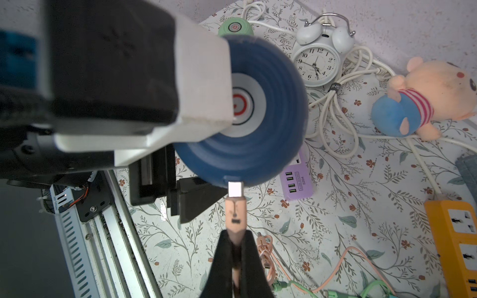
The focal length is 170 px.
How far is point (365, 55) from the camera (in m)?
0.41
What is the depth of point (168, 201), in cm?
12.1
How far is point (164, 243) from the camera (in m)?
0.33
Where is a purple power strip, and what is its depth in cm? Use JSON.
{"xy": [295, 178], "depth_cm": 32.6}
